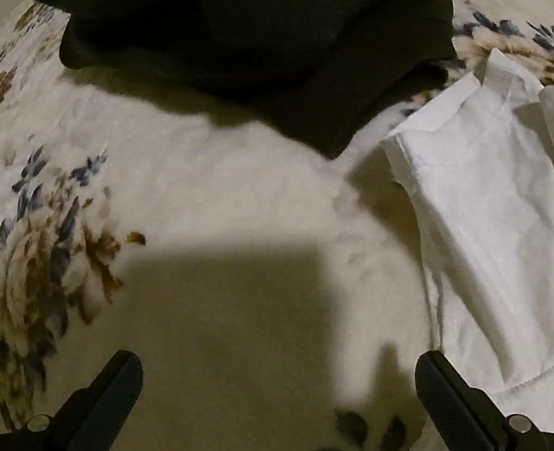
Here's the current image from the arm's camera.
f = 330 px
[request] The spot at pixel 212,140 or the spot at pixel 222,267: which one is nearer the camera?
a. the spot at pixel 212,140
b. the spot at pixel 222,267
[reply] b
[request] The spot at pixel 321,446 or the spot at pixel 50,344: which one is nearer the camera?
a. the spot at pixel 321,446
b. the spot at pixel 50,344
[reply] a
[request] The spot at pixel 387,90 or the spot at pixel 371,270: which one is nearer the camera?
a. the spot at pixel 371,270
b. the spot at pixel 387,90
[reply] a
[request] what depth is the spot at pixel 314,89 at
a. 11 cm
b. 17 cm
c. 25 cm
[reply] b
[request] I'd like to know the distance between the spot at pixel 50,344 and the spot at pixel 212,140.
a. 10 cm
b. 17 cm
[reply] b
